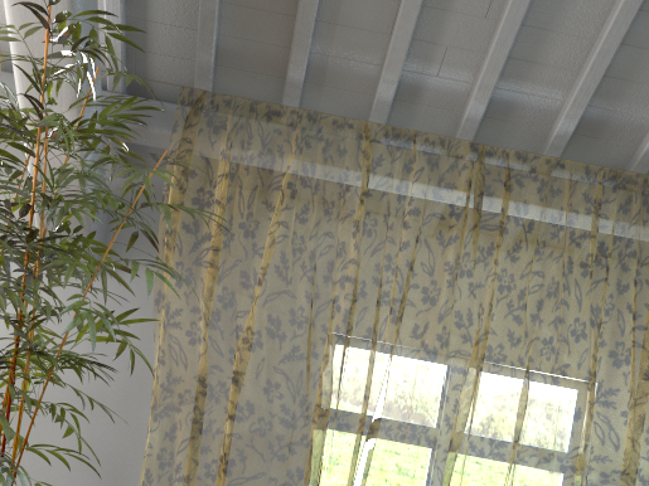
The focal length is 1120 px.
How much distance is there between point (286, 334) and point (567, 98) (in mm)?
6424

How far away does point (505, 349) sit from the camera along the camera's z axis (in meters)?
10.9

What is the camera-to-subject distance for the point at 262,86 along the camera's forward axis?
5417mm

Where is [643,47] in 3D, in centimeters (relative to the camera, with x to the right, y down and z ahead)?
(136, -83, 490)

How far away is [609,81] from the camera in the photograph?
5.10m

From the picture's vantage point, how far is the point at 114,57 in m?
4.24

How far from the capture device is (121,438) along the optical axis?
5.91 meters

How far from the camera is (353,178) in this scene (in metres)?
11.4

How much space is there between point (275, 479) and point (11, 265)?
17.9 ft

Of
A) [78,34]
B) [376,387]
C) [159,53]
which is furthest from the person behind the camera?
[376,387]

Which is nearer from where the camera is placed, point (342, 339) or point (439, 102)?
point (439, 102)

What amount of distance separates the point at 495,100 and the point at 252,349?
249 inches

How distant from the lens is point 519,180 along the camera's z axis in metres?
10.9

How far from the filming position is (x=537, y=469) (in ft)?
34.4

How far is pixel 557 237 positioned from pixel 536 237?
1.29ft

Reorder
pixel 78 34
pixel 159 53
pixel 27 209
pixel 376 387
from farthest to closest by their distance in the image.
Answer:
pixel 376 387
pixel 159 53
pixel 78 34
pixel 27 209

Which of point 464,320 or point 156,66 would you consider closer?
point 156,66

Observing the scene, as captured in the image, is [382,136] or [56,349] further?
[382,136]

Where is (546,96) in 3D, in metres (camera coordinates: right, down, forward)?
(1.01, -0.67, 5.23)

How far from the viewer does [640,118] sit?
5.27 metres

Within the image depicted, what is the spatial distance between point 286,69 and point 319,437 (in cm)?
1636

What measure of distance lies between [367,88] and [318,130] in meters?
6.20

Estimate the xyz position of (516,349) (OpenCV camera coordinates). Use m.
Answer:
(1.81, 1.01, 10.62)
